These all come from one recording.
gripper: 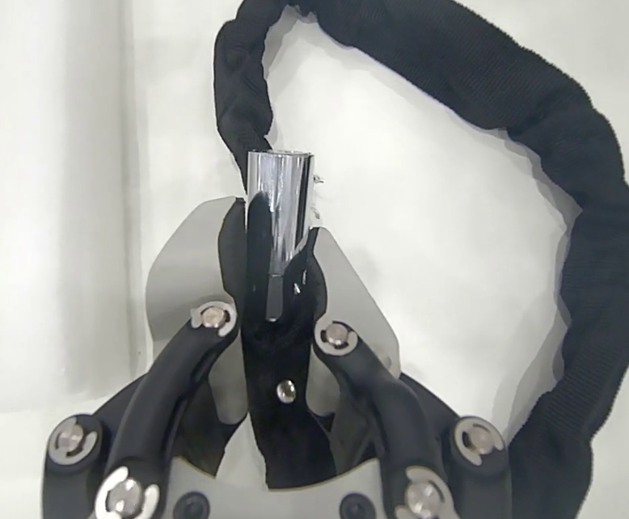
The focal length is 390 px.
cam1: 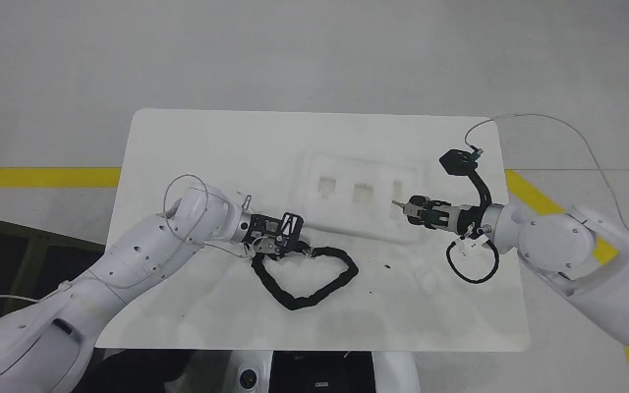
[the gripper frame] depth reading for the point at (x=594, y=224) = 13.9 cm
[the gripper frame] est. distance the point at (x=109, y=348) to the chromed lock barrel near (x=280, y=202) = 7.3 cm
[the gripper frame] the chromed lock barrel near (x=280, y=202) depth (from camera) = 11.5 cm
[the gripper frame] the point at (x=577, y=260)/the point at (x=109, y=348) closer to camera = the point at (x=109, y=348)
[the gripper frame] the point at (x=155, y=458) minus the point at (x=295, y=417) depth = -4.1 cm
